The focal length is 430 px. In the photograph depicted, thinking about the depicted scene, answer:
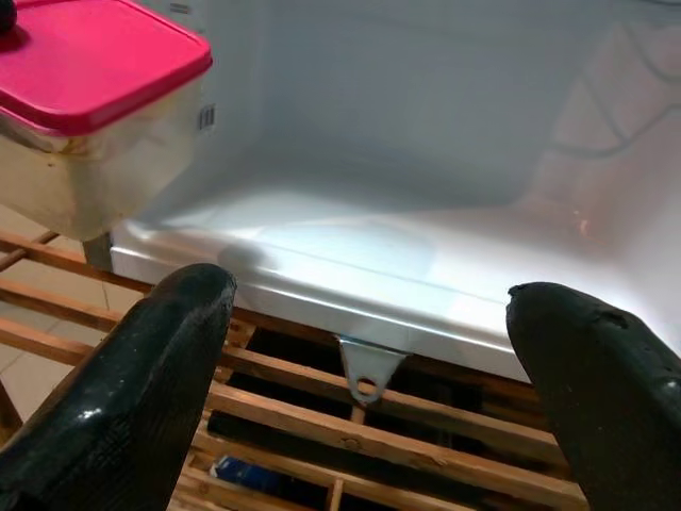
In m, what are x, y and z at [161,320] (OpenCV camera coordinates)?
(-0.029, 0.011, 0.069)

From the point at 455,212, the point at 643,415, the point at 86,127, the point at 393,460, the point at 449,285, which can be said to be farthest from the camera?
the point at 455,212

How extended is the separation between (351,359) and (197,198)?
178 mm

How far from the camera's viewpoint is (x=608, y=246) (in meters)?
0.32

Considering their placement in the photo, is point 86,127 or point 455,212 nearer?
point 86,127

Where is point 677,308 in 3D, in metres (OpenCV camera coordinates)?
(0.188, 0.032, 0.238)

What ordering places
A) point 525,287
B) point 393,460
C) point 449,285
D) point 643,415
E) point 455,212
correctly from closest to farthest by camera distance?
point 643,415 < point 525,287 < point 393,460 < point 449,285 < point 455,212

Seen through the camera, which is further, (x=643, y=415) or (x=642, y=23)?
(x=642, y=23)

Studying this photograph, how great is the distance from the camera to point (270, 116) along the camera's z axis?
42.7 cm

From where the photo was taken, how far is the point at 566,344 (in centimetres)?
7.9

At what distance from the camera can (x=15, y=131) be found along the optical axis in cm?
14.2

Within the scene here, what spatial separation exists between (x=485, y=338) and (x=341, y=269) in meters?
0.10

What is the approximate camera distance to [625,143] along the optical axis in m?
0.32

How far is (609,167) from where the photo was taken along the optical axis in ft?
1.11

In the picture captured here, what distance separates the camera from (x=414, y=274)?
292 millimetres

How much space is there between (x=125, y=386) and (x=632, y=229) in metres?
0.34

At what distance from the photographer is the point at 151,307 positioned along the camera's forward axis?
0.07 meters

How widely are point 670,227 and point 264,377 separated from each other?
0.27 metres

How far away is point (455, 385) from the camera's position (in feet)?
0.92

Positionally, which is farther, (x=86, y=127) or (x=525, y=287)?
(x=86, y=127)

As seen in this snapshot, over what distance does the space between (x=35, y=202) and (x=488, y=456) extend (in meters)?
0.27

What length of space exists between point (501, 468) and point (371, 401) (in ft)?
0.25

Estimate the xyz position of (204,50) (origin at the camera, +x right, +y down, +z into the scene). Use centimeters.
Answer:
(-5.7, -8.4, 17.9)
